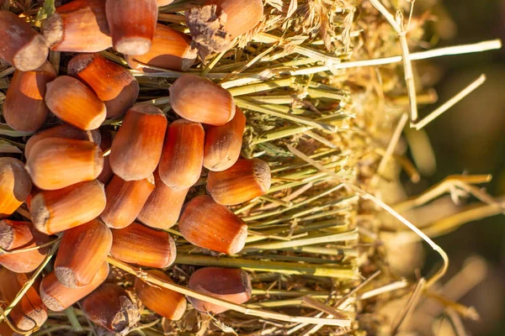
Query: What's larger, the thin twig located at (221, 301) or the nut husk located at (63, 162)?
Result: The thin twig.
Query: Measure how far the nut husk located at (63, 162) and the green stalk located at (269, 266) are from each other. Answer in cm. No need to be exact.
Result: Looks like 8 cm.
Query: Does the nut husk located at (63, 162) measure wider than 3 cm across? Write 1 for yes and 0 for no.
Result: 0
